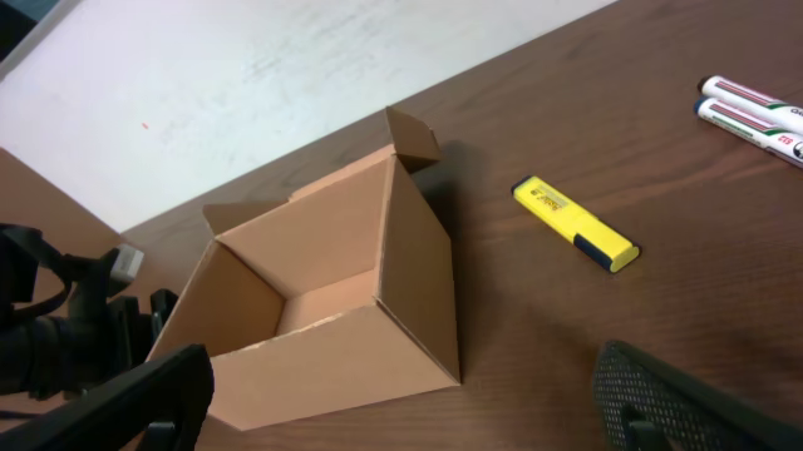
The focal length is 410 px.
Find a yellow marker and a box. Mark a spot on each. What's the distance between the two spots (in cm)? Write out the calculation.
Yellow marker: pixel (606, 246), depth ≈ 25.2 cm
Box: pixel (316, 306), depth ≈ 38.8 cm
Gap across the image ≈ 21.7 cm
Depth gap = 38.8 − 25.2 = 13.6 cm
Straight-line distance = √(gap across the image² + depth gap²) = √(21.7² + 13.6²) = 25.6 cm
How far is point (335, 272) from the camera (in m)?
0.386
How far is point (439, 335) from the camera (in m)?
0.254
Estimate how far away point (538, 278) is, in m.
0.282
